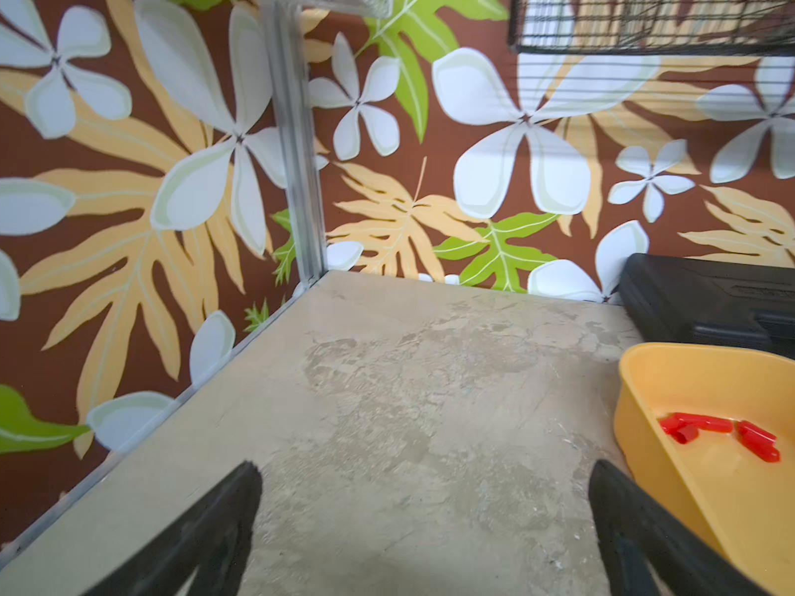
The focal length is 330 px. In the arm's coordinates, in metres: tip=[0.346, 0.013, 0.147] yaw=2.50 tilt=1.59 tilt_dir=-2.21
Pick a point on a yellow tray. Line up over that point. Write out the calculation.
Yellow tray: at (628, 394)
Spot straight below the gripper: below the image
Gap right in the image ≈ 0.144 m
Gap up in the image ≈ 0.119 m
Image right, in the arm's axes = (cos(yaw), sin(yaw)) = (cos(2.50), sin(2.50)) = (-0.801, 0.598)
Image up, in the arm's axes = (-sin(yaw), cos(yaw)) = (-0.598, -0.801)
Move = gap right × image right + gap up × image up = 0.144 × (-0.801, 0.598) + 0.119 × (-0.598, -0.801) = (-0.187, -0.009) m
Target = tip + move = (0.346, 0.013) + (-0.187, -0.009) = (0.159, 0.004) m
Distance to move = √((-0.187)² + (-0.009)²) = 0.187 m
Lined up already (within 0.02 m)? 0.187 ≥ 0.02, so no
